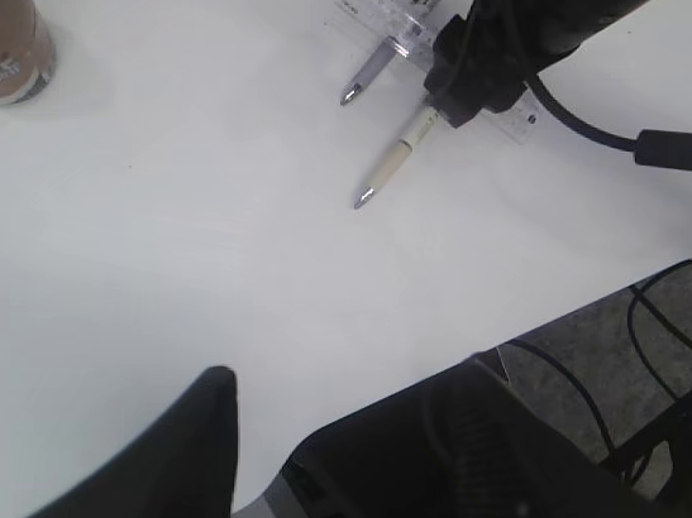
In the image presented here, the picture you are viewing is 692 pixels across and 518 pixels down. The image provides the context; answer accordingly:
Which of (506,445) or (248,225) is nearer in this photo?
(506,445)

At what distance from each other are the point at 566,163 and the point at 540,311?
10.8 cm

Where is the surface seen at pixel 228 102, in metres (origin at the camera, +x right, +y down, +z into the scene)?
(-0.074, -0.099, 0.390)

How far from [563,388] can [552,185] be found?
1.044 metres

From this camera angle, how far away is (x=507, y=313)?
0.435 meters

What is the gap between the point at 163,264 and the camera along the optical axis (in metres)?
0.378

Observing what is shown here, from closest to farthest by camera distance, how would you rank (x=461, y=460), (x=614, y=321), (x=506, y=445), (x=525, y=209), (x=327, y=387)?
(x=506, y=445), (x=461, y=460), (x=327, y=387), (x=525, y=209), (x=614, y=321)

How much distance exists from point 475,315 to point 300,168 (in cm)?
15.5

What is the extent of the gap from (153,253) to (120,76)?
0.109 metres

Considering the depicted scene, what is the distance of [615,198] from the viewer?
1.505 ft

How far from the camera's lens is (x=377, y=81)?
0.416 m

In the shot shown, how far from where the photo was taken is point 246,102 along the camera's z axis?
1.290ft

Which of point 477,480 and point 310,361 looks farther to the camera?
point 310,361

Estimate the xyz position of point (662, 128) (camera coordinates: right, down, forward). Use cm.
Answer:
(23.6, -9.8, 47.0)

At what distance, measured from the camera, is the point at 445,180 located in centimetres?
42.6

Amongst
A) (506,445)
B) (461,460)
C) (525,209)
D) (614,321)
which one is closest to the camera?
(506,445)

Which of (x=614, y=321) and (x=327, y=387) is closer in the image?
(x=327, y=387)

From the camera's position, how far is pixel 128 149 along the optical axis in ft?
1.228

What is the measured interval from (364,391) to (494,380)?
30.5 centimetres

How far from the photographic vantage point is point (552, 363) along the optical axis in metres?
1.357

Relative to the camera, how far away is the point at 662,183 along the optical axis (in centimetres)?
46.9

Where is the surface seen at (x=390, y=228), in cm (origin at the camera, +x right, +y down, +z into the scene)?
(3.0, -2.1, 41.6)

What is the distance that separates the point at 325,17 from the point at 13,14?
19.3 cm
